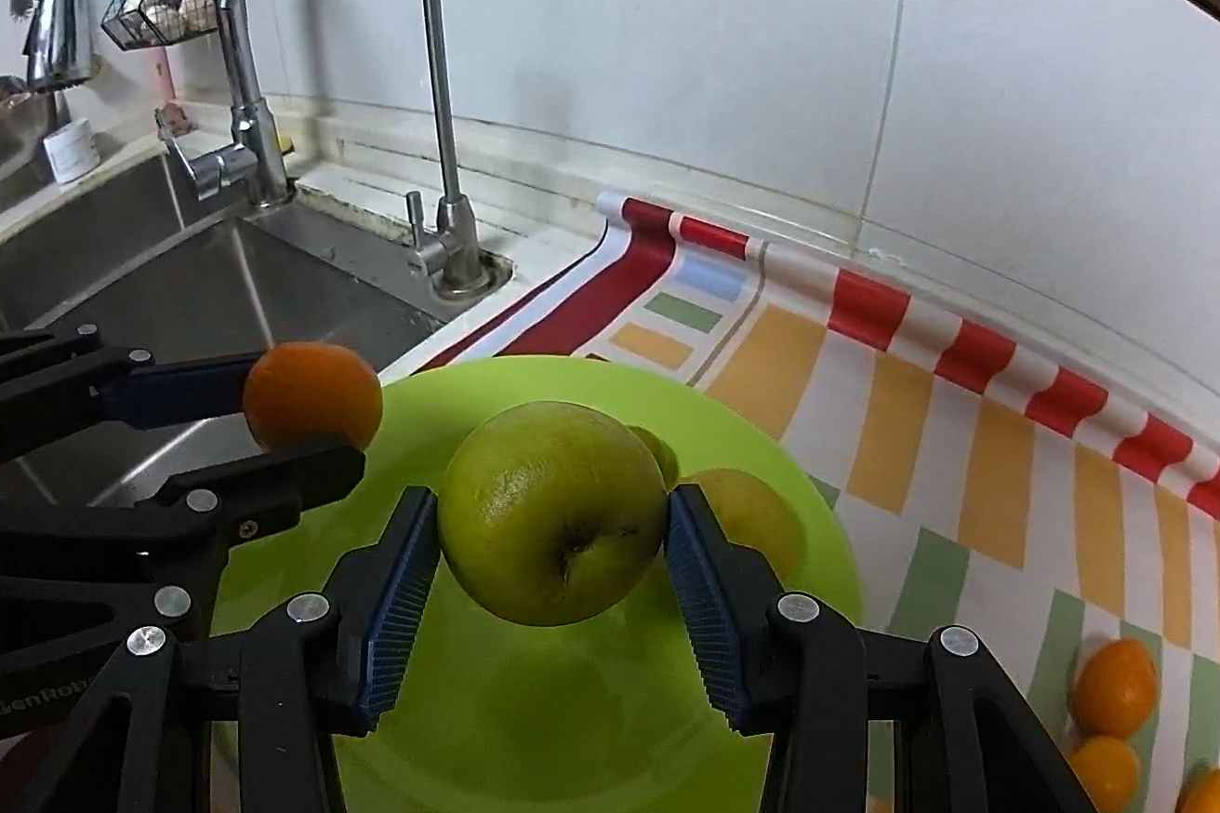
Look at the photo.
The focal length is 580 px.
1. Destination is the striped cloth at (1005,494). Moving the lime plate at (540,767) there: closer to the camera or farther from the camera?
[A] closer
[B] farther
B
2. In the photo, is the yellowish fruit at (752,515) right or left of the lime plate at (540,767)?
[A] right
[B] left
A
3. With the green apple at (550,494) as reference, choose right or left: where is the yellowish fruit at (752,515) in the image?
[A] left
[B] right
B
4. Horizontal direction for moving the striped cloth at (1005,494) to the green apple? (left/right)
[A] left
[B] right
A
5. is the green apple more than 2.5 centimeters across
[A] No
[B] Yes
B
